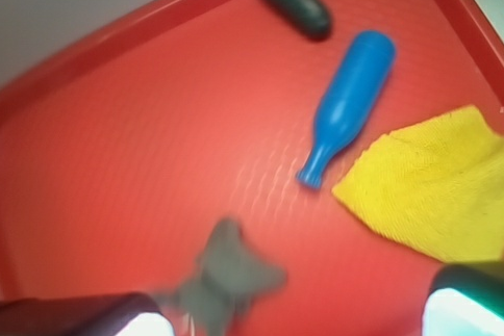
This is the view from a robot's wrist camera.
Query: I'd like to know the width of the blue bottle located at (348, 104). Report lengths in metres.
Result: 0.033 m
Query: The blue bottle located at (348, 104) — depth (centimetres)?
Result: 22.8 cm
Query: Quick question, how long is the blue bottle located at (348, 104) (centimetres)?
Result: 11.8 cm
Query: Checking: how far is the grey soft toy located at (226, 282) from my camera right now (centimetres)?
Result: 21.4 cm
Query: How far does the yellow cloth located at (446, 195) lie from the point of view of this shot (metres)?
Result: 0.207 m
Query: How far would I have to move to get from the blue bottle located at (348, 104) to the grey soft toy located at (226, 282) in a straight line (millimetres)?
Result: 139 mm
